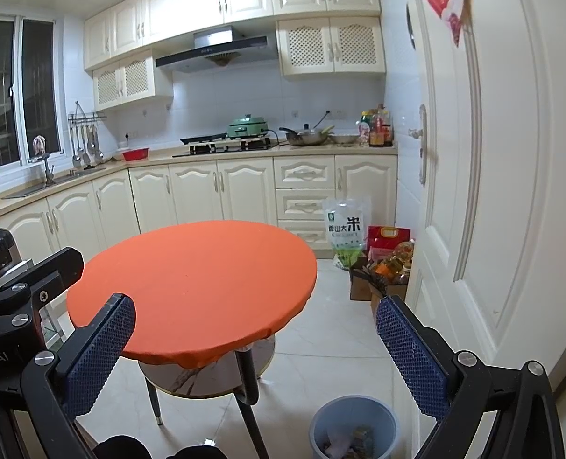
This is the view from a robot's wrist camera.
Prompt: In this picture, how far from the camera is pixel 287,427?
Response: 877mm

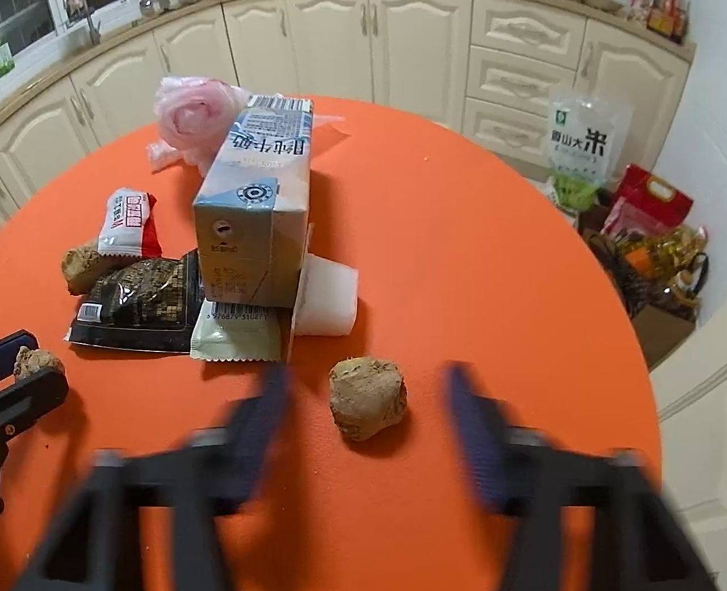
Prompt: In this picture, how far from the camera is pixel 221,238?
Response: 105mm

